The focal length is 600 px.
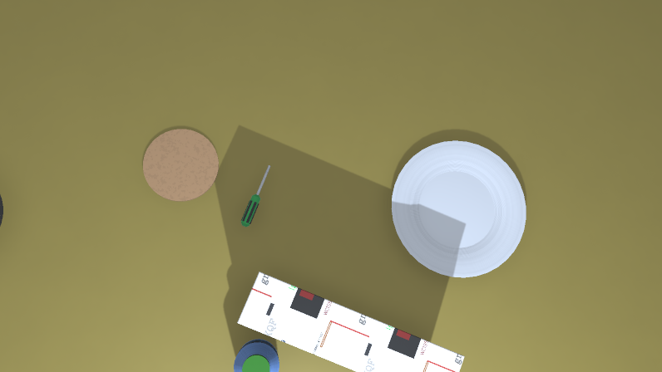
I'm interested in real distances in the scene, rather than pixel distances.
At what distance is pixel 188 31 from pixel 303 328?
44.5 cm

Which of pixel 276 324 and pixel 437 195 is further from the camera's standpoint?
pixel 437 195

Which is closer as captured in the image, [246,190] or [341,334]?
[341,334]

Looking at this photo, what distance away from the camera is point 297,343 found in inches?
24.55

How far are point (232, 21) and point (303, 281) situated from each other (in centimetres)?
37.2

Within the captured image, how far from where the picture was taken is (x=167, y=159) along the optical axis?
0.788 metres

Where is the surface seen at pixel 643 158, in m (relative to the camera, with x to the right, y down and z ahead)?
(0.450, -0.040, 0.862)

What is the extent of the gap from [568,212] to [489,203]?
11.6 cm

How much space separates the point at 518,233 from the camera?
807 millimetres

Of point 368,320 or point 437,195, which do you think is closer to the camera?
point 368,320

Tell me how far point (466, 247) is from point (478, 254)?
0.018 metres

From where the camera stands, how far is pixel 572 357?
2.616 ft

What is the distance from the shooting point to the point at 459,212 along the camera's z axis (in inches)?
32.08

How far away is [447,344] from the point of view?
78.4 cm

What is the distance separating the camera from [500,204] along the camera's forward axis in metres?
0.819

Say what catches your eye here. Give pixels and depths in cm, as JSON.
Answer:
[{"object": "coaster", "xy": [180, 165], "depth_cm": 78.9}, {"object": "plate", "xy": [458, 209], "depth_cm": 81.5}, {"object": "bottle", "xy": [256, 364], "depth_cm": 65.3}, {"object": "screwdriver", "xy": [253, 204], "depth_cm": 78.0}]

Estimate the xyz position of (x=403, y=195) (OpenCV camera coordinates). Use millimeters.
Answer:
(97, 13, 803)

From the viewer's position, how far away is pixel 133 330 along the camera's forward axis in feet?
2.456
